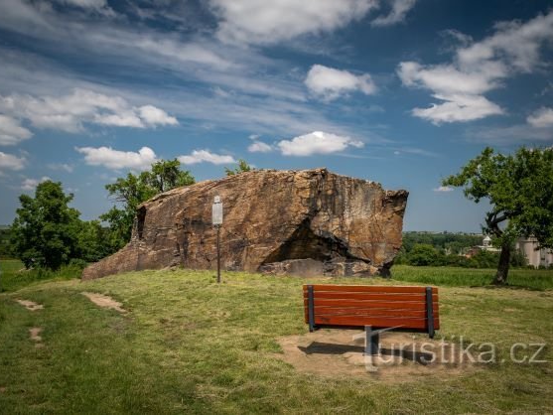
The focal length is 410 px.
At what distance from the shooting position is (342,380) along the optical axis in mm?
6293

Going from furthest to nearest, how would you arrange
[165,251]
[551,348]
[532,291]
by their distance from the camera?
[165,251]
[532,291]
[551,348]

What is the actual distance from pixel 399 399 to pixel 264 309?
6.42 meters

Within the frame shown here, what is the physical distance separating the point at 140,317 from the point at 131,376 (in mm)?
4660

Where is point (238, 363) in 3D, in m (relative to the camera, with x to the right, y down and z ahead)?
(-0.65, 2.70, 7.06)

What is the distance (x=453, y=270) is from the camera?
52.7m

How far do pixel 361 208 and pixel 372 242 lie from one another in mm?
1915

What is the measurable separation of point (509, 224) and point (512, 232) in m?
0.48

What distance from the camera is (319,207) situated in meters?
21.0

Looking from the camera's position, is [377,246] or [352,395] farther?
[377,246]

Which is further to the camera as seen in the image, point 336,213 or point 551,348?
point 336,213

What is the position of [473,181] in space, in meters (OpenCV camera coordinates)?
(10.98, -1.46, 22.59)

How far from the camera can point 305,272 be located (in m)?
20.8

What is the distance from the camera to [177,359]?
7.38m

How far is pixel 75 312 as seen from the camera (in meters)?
11.4

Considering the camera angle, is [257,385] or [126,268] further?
[126,268]

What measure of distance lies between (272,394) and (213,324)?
4.53 m

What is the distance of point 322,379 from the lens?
633 cm

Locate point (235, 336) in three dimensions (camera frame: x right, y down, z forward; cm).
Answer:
(-88, 279, 887)

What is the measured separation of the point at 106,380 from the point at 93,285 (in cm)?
1177

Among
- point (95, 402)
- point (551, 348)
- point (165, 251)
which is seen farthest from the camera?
point (165, 251)

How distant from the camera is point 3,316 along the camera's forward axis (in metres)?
10.8

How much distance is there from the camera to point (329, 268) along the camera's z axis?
2109 centimetres
